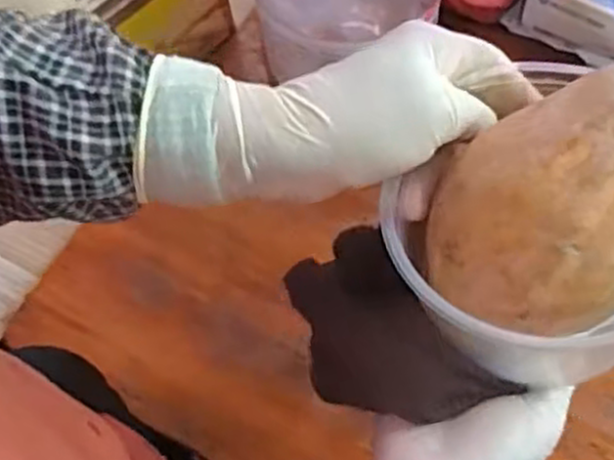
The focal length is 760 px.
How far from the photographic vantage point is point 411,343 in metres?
0.33

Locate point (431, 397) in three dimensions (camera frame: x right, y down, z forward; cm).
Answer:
(5.3, 7.1, 32.0)

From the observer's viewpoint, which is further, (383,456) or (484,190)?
(383,456)

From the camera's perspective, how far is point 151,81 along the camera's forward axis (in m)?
0.28

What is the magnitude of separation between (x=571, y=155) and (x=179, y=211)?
0.39 meters

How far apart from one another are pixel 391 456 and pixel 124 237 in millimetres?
333

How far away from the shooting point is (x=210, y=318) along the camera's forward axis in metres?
0.56

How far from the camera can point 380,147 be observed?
29.0 cm

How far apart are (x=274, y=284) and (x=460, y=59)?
29.9 cm

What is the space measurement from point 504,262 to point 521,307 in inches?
0.85

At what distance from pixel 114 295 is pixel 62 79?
0.33 meters

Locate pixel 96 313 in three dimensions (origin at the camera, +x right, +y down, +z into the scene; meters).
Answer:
(-0.154, 0.062, 0.587)

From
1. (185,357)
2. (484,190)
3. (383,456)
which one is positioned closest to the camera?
(484,190)

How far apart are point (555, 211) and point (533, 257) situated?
19 mm

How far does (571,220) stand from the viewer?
0.874ft

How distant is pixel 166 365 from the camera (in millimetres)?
548

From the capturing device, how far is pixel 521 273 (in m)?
0.28

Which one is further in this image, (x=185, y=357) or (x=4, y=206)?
(x=185, y=357)

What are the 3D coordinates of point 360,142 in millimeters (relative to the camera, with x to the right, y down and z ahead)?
(21, -33, 287)

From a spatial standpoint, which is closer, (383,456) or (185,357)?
(383,456)

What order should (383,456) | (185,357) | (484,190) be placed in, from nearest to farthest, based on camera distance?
1. (484,190)
2. (383,456)
3. (185,357)

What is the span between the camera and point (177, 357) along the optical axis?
1.797ft

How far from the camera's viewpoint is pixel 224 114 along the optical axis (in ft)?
0.94
